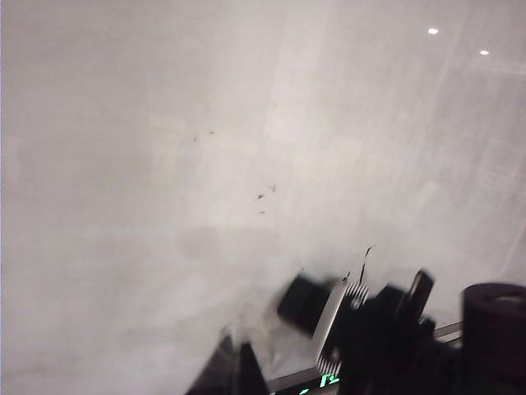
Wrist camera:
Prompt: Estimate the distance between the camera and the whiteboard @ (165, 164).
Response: 10.2 inches

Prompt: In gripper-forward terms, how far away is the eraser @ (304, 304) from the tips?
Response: 8.1 inches

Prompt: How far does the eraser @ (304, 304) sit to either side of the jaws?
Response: Right by 1.6 inches

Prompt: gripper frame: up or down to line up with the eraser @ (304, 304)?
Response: Down

